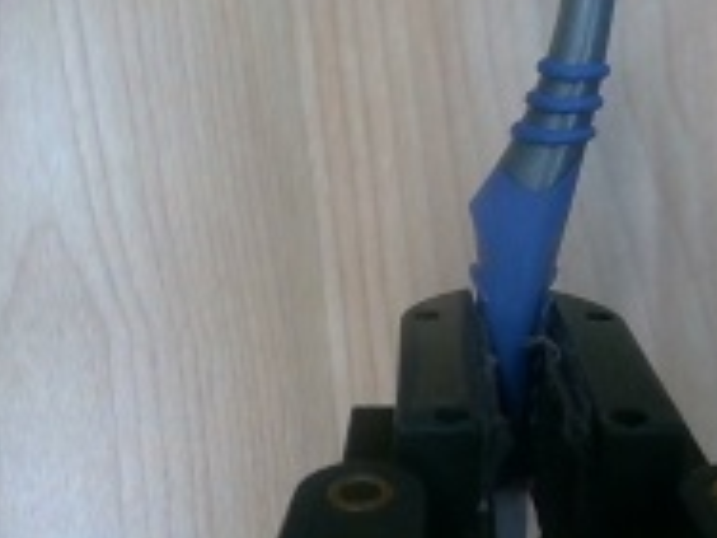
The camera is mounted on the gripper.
How far is the point at (162,333) from the blue-and-grey handled utensil at pixel (543,139)? Tell me briefly.
=> Around 9.4 cm.
How far is the blue-and-grey handled utensil at pixel (543,139) from where the picture was taken? Tell me briefly.
=> 9.1 cm from the camera.
Tell me the distance from the camera to the point at (55,62). Tell me briefly.
=> About 16.6 cm from the camera.
How far is the point at (162,333) from me, looking through this camera? Tell me briefly.
=> I'd estimate 16.0 cm.
